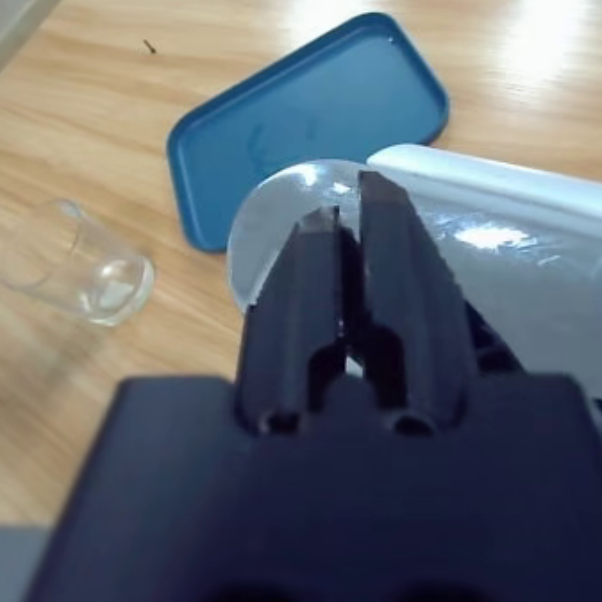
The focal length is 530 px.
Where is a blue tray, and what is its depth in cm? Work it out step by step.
Location: (356, 91)
Endpoints: (175, 192), (424, 62)
Span in the image = √((424 − 175)² + (192 − 62)²) = 281 px
Physical span ≈ 24.0 cm
Distance from the camera = focal length × physical span ÷ span in the image = 530 × 24.0 ÷ 281 = 45.3 cm
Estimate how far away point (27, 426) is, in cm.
40.4
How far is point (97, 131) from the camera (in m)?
0.556
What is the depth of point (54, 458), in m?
0.382
